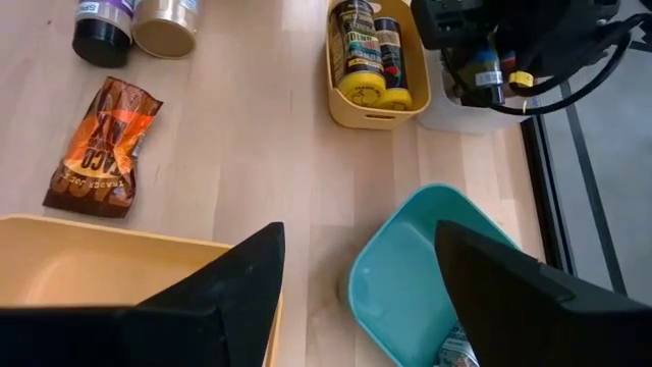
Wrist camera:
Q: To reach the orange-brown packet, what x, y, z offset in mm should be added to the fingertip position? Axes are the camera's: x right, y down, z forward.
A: (-213, -13, 174)
